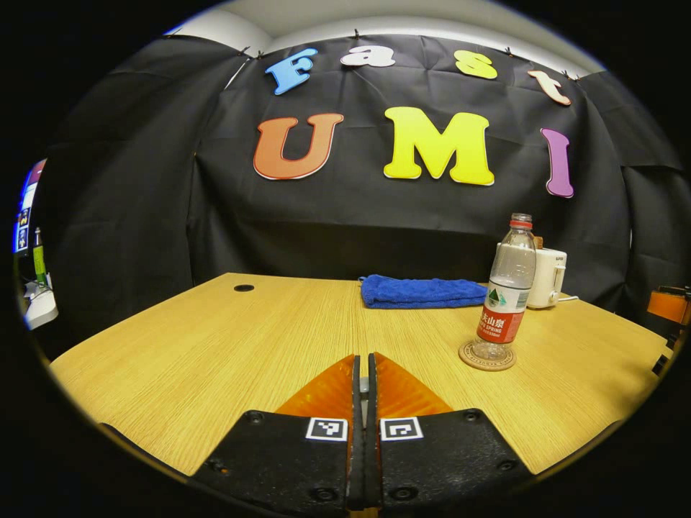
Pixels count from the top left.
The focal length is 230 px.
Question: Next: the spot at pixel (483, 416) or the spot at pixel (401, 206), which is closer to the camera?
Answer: The spot at pixel (483, 416) is closer.

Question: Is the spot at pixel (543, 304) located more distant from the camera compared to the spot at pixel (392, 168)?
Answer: no

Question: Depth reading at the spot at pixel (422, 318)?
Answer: 0.391 m, roughly.

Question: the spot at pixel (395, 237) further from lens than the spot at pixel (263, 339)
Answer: yes

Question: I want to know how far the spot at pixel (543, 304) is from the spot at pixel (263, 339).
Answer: It comes to 0.560 m.

